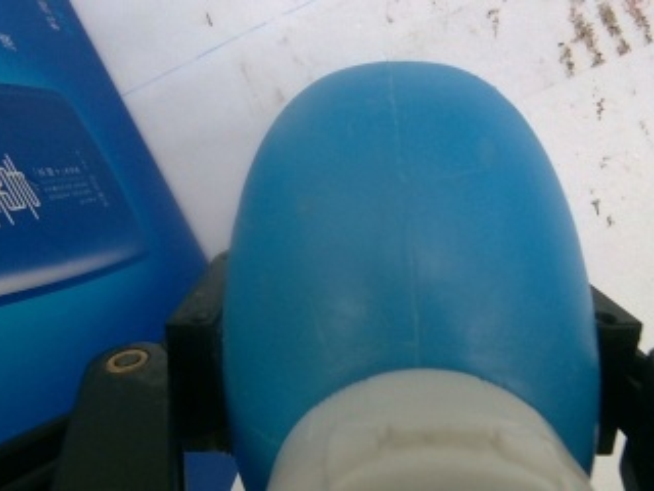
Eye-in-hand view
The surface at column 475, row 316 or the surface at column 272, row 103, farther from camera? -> The surface at column 272, row 103
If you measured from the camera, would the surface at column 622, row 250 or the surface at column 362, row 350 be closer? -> The surface at column 362, row 350
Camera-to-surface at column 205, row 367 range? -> 0.076 m
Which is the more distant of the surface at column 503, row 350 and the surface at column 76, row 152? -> The surface at column 76, row 152
